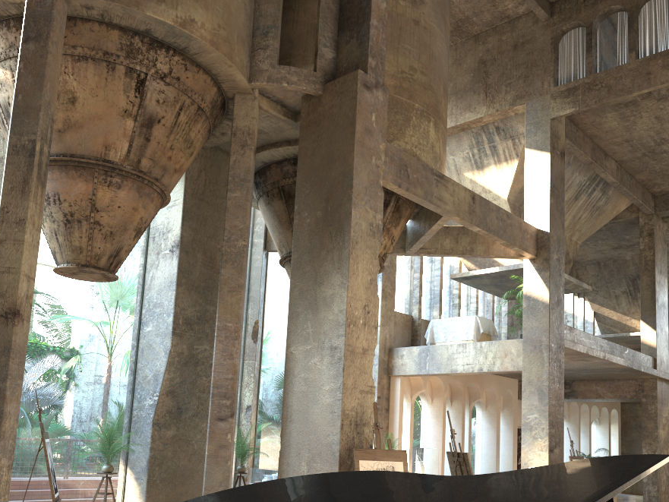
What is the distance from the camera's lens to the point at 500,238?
1321 centimetres

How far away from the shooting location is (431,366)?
15.9 meters

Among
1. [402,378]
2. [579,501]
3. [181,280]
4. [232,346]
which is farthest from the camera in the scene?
[402,378]

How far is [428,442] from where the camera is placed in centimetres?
1786

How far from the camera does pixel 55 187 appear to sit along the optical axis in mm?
8662

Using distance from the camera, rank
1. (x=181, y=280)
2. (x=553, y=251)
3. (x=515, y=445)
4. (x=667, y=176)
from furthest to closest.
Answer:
(x=515, y=445) → (x=667, y=176) → (x=553, y=251) → (x=181, y=280)

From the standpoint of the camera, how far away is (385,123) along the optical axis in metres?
9.47

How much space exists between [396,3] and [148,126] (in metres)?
5.40

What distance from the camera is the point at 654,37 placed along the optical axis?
14.2 metres

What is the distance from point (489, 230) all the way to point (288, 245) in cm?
390

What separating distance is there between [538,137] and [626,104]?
7.27 feet

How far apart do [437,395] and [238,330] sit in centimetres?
1053

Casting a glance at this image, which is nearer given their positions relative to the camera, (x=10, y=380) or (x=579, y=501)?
(x=579, y=501)

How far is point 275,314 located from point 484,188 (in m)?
41.7

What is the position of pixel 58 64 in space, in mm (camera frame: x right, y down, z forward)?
(-3031, -2026, 7799)

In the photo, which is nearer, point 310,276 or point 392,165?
point 310,276

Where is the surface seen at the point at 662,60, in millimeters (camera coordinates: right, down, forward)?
(6438, -3701, 13561)

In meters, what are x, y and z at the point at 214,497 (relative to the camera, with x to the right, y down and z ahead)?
(-0.35, 0.72, 1.88)

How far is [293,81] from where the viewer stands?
9.49 m

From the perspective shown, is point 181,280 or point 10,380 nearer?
point 10,380

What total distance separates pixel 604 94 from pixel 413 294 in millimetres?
6870

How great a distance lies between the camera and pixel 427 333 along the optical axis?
1709 centimetres

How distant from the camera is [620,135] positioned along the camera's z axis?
16.8 meters
